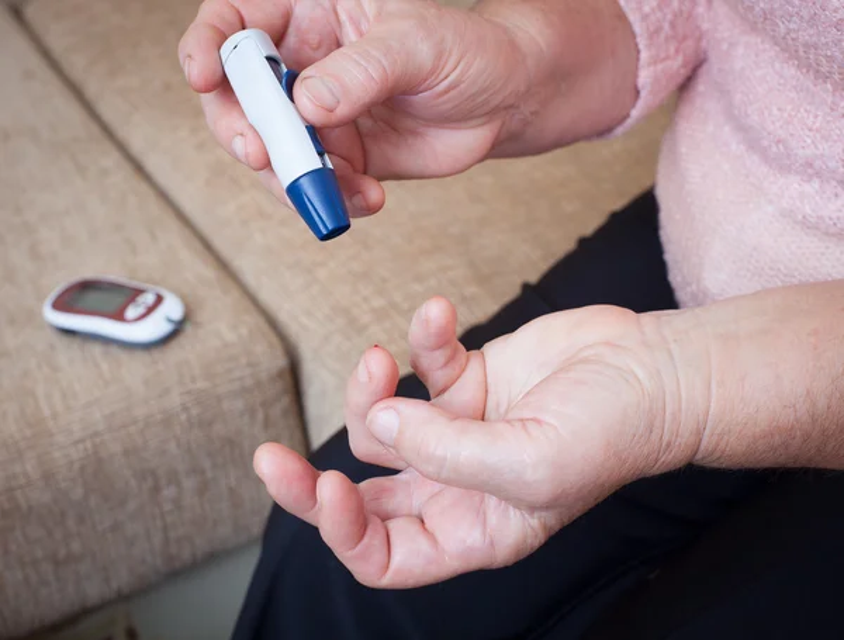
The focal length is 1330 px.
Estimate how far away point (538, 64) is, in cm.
61.3
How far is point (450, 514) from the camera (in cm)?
51.1
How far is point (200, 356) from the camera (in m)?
0.73
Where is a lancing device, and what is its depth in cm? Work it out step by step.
Position in the image: (284, 131)
Edge pixels: (237, 33), (335, 235)
Apparent size = √((335 − 237)² + (235 − 33)²) = 225 px
Physical size ≈ 9.0 cm
Depth = focal length × physical size ÷ apparent size = 1330 × 9.0 ÷ 225 = 53.2 cm
